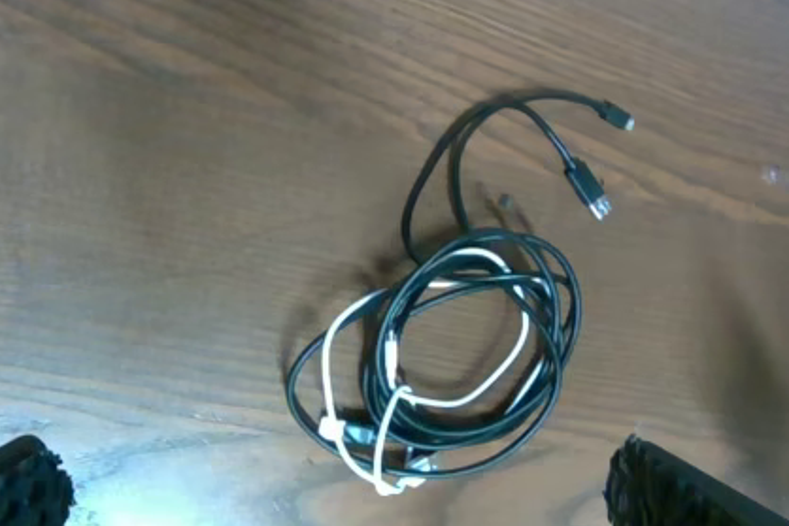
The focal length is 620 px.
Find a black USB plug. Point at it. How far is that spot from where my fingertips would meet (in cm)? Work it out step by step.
Where the fingertips would meet: pixel (330, 480), depth ≈ 9.5 cm
Black USB plug: pixel (586, 185), depth ≈ 41.1 cm
Ahead = object depth - fingertip depth = 41.1 - 9.5 = 31.6 cm
Right of the fingertips ≈ 16.8 cm
Down from the fingertips ≈ -8.6 cm
Distance = √(ahead² + right² + down²) = √(31.6² + 16.8² + (-8.6)²) = 36.8 cm
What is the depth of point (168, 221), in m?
0.322
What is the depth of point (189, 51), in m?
0.330
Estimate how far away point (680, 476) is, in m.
0.079
